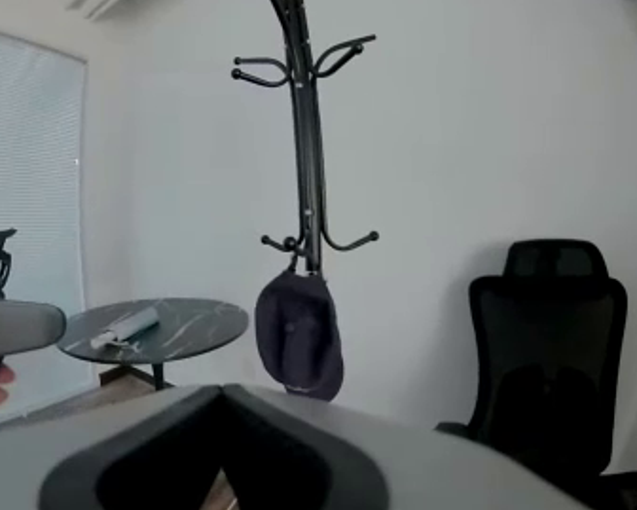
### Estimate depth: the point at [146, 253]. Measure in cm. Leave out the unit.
151.6

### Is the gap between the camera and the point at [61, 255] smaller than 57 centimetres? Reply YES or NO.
NO

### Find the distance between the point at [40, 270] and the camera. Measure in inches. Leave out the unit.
45.0

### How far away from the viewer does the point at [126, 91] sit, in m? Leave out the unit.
1.509

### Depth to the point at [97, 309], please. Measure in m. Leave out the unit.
1.069

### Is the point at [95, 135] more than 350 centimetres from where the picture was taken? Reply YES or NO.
NO

